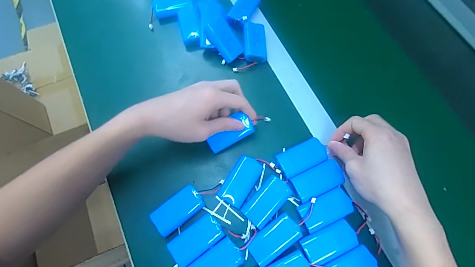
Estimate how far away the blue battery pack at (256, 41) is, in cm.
43.6
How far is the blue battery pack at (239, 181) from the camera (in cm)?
36.4
